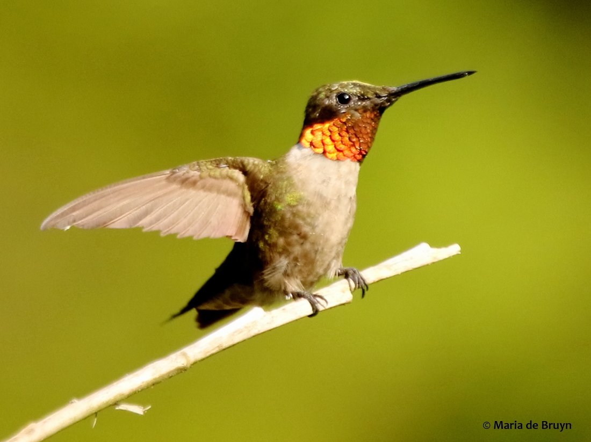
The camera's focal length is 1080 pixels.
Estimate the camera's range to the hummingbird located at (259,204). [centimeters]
That's 19 centimeters.

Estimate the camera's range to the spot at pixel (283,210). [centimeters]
That's 19 centimeters.

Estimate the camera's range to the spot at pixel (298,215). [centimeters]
That's 19 centimeters.

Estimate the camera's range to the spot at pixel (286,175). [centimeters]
That's 19 centimeters.

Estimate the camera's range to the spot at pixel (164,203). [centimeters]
That's 19 centimeters.

